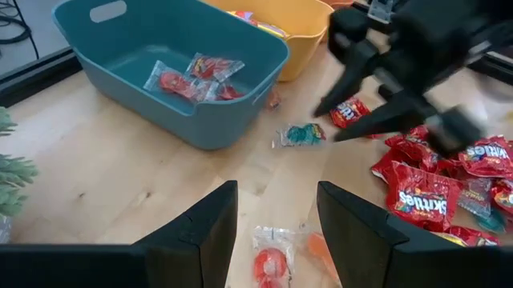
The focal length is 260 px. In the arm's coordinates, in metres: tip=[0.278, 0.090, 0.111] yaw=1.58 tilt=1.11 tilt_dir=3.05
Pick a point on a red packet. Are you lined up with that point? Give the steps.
Red packet: pixel (422, 196)
Going straight down, the gripper lands at: (239, 277)
Offset right in the picture ≈ 0.181 m
Offset up in the picture ≈ 0.081 m
Picture right, in the arm's axes = (cos(yaw), sin(yaw)) = (cos(1.58), sin(1.58)) = (-0.009, 1.000)
Picture up, in the arm's axes = (-sin(yaw), cos(yaw)) = (-1.000, -0.009)
Move = offset right * picture right + offset up * picture up = 0.181 * (-0.009, 1.000) + 0.081 * (-1.000, -0.009) = (-0.083, 0.180) m
Target = tip + move = (0.278, 0.090) + (-0.083, 0.180) = (0.195, 0.270) m
Length of the move = sqrt((-0.083)^2 + 0.180^2) = 0.198 m
Lined up (within 0.02 m)? 0.198 >= 0.02, so no
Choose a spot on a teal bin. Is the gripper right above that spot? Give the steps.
Teal bin: pixel (123, 34)
Going straight down, the gripper lands at: (239, 277)
Offset right in the picture ≈ -0.162 m
Offset up in the picture ≈ 0.250 m
Picture right, in the arm's axes = (cos(yaw), sin(yaw)) = (cos(1.58), sin(1.58)) = (-0.009, 1.000)
Picture up, in the arm's axes = (-sin(yaw), cos(yaw)) = (-1.000, -0.009)
Move = offset right * picture right + offset up * picture up = -0.162 * (-0.009, 1.000) + 0.250 * (-1.000, -0.009) = (-0.249, -0.164) m
Target = tip + move = (0.278, 0.090) + (-0.249, -0.164) = (0.029, -0.074) m
Length of the move = sqrt((-0.249)^2 + (-0.164)^2) = 0.298 m
Lined up (within 0.02 m)? 0.298 >= 0.02, so no
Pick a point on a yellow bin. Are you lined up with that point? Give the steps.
Yellow bin: pixel (298, 16)
Going straight down, the gripper lands at: (239, 277)
Offset right in the picture ≈ 0.065 m
Offset up in the picture ≈ 0.376 m
Picture right, in the arm's axes = (cos(yaw), sin(yaw)) = (cos(1.58), sin(1.58)) = (-0.009, 1.000)
Picture up, in the arm's axes = (-sin(yaw), cos(yaw)) = (-1.000, -0.009)
Move = offset right * picture right + offset up * picture up = 0.065 * (-0.009, 1.000) + 0.376 * (-1.000, -0.009) = (-0.377, 0.062) m
Target = tip + move = (0.278, 0.090) + (-0.377, 0.062) = (-0.099, 0.152) m
Length of the move = sqrt((-0.377)^2 + 0.062^2) = 0.382 m
Lined up (within 0.02 m)? 0.382 >= 0.02, so no
